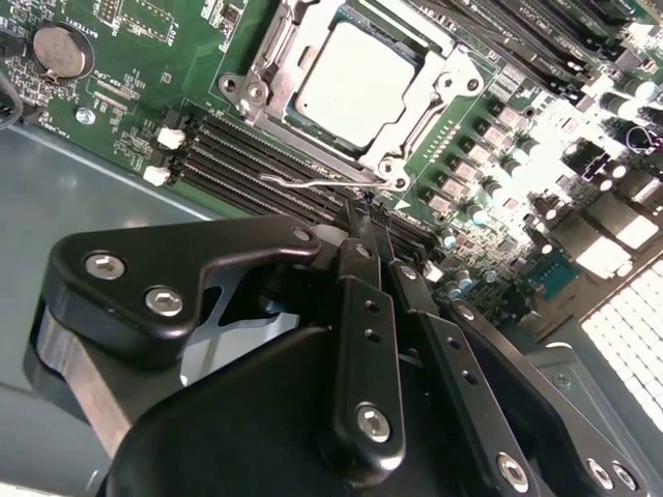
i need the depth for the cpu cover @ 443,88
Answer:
approx. 7.1 inches
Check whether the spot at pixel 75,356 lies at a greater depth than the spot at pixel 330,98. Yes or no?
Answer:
no
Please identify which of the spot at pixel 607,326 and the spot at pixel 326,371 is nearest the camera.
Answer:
the spot at pixel 326,371
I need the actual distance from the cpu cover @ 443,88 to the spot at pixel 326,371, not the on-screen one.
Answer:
approx. 5.8 inches
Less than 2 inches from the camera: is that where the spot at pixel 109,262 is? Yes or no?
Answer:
no
